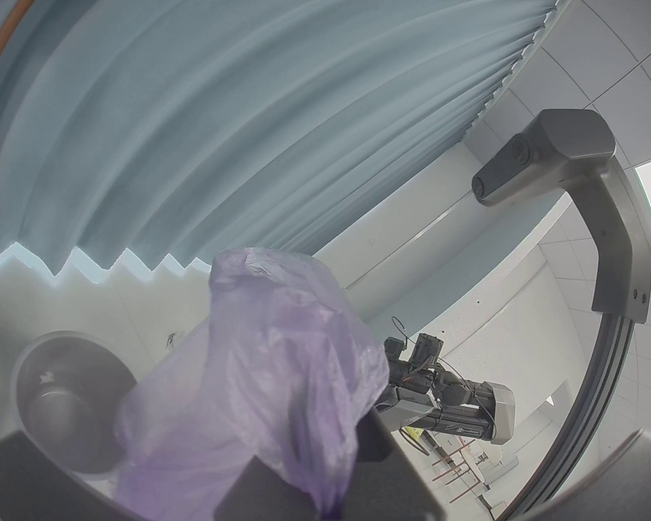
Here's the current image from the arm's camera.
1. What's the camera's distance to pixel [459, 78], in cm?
90
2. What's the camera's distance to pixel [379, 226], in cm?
263
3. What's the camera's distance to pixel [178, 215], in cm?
65
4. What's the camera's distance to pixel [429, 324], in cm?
151
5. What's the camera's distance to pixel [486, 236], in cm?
222
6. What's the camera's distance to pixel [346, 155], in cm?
103
